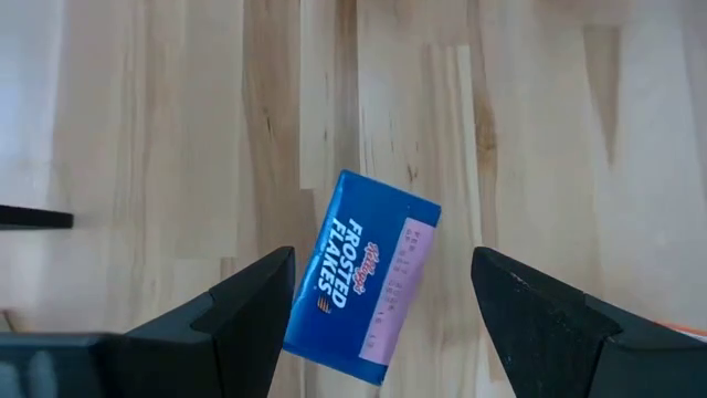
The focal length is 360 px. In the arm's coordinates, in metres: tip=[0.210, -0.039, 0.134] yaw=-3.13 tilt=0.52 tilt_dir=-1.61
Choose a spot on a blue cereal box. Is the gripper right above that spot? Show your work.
Blue cereal box: pixel (362, 291)
Where the gripper would land: (381, 264)
Gap right in the image ~ -0.007 m
Gap up in the image ~ -0.010 m
Image right, in the arm's axes = (cos(yaw), sin(yaw)) = (cos(-3.13), sin(-3.13)) = (-1.000, -0.012)
Image up, in the arm's axes = (-sin(yaw), cos(yaw)) = (0.012, -1.000)
Move = gap right * image right + gap up * image up = -0.007 * (-1.000, -0.012) + (-0.010) * (0.012, -1.000) = (0.007, 0.010) m
New position = tip + move = (0.210, -0.039) + (0.007, 0.010) = (0.217, -0.029) m
Distance to move = sqrt(0.007**2 + 0.010**2) = 0.012 m
Lined up (within 0.02 m)? 0.012 < 0.02, so yes
